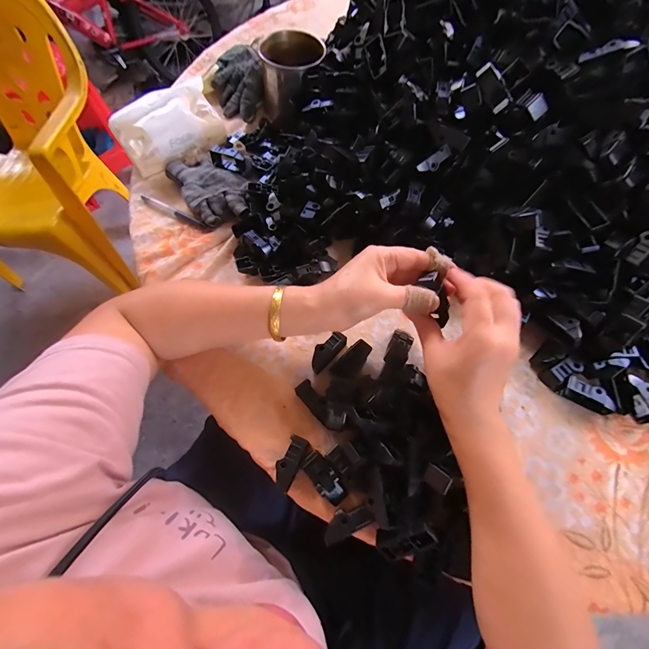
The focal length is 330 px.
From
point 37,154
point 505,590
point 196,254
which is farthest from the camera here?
point 37,154

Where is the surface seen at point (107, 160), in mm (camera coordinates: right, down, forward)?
(-888, -671, 1331)

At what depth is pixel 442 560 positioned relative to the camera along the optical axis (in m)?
0.277

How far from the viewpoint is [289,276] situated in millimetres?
385

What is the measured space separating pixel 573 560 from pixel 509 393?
0.488ft

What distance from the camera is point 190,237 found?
43.2 cm

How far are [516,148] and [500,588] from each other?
1.367ft

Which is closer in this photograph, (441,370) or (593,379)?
(441,370)

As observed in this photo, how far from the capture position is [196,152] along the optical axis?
0.462 metres

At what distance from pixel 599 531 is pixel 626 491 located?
0.160ft

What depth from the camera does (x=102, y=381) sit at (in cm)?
25.1

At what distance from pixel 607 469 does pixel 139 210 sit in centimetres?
62.5

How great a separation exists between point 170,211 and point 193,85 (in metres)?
0.190

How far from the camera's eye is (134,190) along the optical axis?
467 mm

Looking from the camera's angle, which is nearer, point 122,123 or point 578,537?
point 578,537

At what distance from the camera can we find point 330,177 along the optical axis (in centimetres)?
39.0

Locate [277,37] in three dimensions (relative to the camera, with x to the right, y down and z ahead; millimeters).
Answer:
(-68, -419, 476)

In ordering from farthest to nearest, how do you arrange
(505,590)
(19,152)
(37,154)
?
(19,152)
(37,154)
(505,590)

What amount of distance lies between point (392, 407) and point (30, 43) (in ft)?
4.626

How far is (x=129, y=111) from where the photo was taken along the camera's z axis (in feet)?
1.444

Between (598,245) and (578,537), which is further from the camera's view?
(598,245)

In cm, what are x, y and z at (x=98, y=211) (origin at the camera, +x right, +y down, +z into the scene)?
(-97.7, -48.8, 140.9)

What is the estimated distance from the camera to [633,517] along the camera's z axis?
30.1 cm
